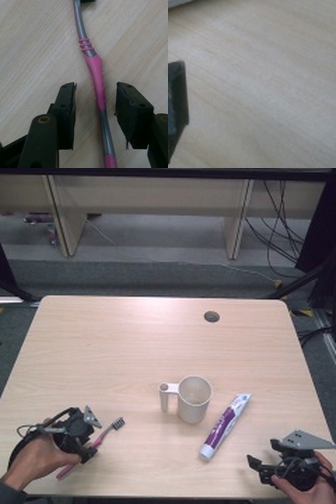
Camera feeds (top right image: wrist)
- Please report the distance between the lens and pixel (x=289, y=4).
- Pixel (x=289, y=4) is at a depth of 15.3 centimetres.
- How far is pixel (x=243, y=102) from me, looking through this camera?
- Pixel (x=243, y=102) sits 13.4 centimetres from the camera.
- What's the camera depth reading for pixel (x=218, y=61)?
- Pixel (x=218, y=61) is at a depth of 14.4 centimetres.
